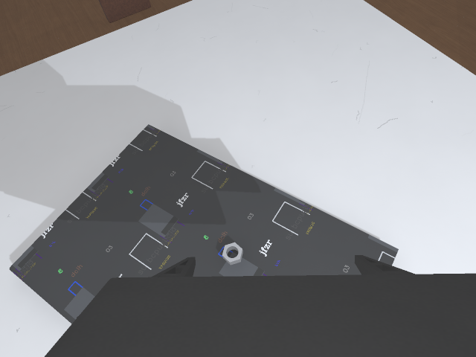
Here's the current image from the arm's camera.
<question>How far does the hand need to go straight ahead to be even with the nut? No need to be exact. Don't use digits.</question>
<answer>sixty-seven millimetres</answer>
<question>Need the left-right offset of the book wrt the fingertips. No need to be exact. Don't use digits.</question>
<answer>sixty-four millimetres to the left</answer>
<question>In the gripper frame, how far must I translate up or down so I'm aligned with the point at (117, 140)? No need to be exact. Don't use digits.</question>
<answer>fifty-two millimetres up</answer>
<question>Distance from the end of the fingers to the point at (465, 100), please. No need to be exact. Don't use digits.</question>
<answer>two hundred sixty-six millimetres</answer>
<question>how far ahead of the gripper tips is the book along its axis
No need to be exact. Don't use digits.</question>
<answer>eighty-nine millimetres</answer>
